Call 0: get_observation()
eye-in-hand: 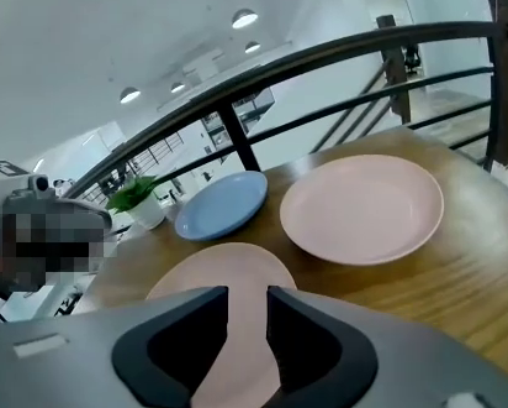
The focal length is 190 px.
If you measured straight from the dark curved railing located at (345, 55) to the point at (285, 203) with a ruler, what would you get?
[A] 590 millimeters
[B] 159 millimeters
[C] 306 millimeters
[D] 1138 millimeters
A
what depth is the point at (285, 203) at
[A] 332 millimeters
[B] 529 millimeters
A
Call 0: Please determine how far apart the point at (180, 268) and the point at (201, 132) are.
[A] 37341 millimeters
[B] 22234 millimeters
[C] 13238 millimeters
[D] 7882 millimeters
D
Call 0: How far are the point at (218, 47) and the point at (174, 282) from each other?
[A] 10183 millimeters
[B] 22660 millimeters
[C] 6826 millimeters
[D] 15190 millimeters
C
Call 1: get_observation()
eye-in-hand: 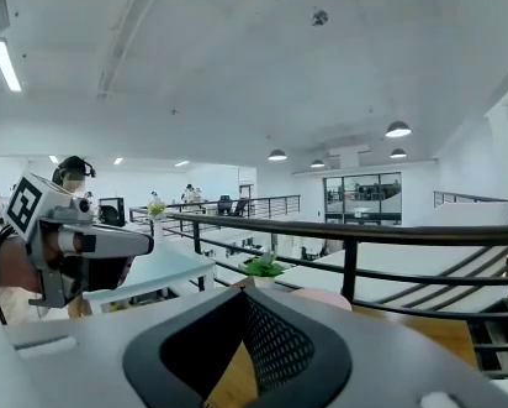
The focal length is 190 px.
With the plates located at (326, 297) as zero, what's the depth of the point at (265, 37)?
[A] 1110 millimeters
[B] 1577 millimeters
B
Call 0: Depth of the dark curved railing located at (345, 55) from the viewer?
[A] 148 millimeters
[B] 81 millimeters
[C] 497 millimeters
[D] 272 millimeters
C
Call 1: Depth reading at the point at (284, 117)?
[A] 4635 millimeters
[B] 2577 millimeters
A
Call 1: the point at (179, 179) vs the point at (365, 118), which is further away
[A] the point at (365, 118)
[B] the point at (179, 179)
B
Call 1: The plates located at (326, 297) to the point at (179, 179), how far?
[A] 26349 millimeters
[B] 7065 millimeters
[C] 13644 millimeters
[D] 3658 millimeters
B
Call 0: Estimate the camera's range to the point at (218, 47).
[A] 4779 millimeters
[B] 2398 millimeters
A
